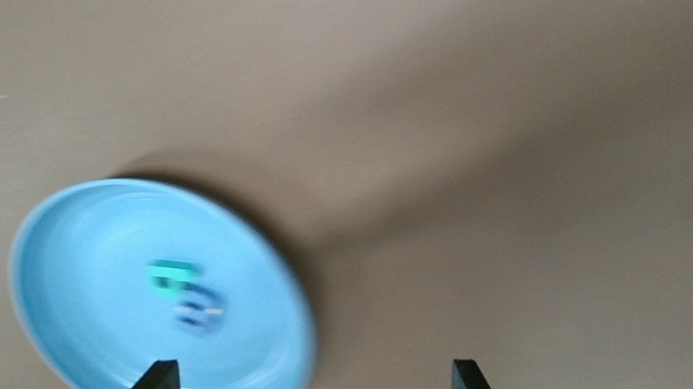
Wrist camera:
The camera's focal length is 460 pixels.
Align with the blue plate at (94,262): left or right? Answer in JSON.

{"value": "left"}

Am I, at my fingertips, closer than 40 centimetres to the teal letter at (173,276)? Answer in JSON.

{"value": true}

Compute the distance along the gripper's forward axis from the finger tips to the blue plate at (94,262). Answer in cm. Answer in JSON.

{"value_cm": 14.1}

